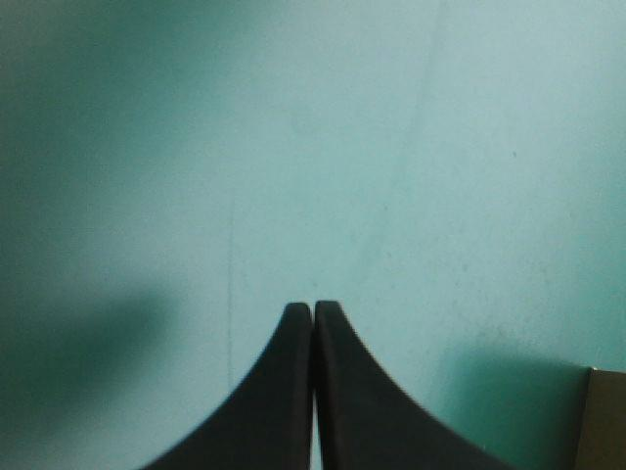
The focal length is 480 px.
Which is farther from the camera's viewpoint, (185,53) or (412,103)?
(412,103)

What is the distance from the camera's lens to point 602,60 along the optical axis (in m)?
0.401

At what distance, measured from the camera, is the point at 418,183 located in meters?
0.262

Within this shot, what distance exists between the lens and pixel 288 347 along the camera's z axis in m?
0.093

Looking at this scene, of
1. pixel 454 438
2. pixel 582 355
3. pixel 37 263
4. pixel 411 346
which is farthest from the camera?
pixel 582 355

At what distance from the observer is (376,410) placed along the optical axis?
0.072 meters

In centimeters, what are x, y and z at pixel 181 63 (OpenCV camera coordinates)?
(-5.1, -5.9, 19.5)

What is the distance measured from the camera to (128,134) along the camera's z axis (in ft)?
0.590

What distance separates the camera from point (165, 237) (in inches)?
7.19

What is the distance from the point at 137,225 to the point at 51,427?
0.229 feet

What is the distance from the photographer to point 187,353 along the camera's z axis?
7.13 inches

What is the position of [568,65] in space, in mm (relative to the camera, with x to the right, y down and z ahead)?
(196, -110, 369)

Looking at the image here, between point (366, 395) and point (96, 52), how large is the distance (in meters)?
0.159

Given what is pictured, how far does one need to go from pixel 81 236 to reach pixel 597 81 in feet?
1.302

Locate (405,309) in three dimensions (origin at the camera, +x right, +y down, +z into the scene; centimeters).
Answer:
(4.9, 5.0, 24.5)

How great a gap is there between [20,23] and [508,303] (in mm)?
277

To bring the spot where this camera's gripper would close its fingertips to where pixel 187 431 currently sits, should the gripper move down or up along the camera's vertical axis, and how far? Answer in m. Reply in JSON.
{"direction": "down", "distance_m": 0.049}

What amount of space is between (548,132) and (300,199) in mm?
216

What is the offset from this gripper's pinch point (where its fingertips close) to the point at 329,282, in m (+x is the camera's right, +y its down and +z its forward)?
(0.008, 0.001, 0.101)

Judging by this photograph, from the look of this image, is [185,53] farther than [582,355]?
No

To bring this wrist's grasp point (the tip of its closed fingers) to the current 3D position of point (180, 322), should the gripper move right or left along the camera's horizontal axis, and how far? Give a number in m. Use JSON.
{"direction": "left", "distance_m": 0.050}

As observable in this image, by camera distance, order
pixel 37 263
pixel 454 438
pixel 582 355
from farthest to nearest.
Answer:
pixel 582 355
pixel 37 263
pixel 454 438

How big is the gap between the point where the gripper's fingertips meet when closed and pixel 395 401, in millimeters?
47

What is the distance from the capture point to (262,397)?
0.077m

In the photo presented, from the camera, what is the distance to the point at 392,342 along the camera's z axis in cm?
23.7

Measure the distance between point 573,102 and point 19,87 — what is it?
36.1cm

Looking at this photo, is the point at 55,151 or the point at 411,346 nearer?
the point at 55,151
